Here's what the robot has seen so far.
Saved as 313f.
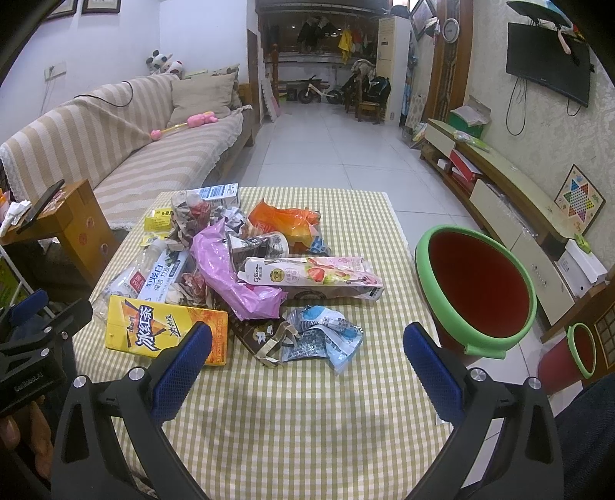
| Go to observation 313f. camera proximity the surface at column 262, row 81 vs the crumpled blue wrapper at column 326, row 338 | The crumpled blue wrapper at column 326, row 338. |
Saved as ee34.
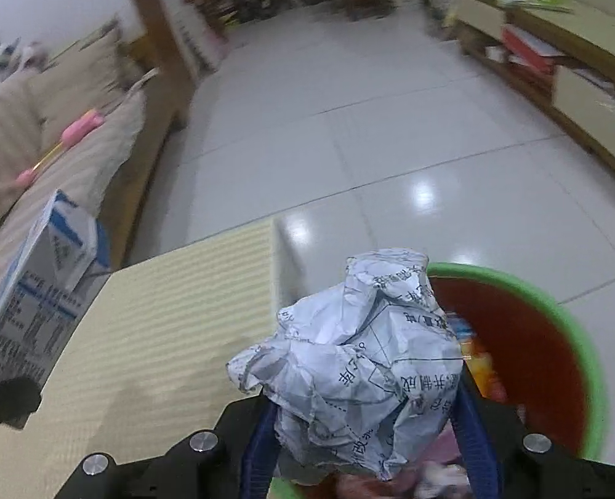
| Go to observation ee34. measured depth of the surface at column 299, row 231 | 43.5 inches. |
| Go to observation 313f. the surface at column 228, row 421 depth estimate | 7.5 inches. |
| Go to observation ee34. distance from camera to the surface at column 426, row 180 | 43.0 inches. |
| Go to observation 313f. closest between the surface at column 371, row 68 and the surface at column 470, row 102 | The surface at column 470, row 102. |
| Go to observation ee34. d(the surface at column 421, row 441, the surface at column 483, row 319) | 9.8 inches. |
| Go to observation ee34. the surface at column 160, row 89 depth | 65.4 inches. |
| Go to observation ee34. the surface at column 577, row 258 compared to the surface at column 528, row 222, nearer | The surface at column 577, row 258. |
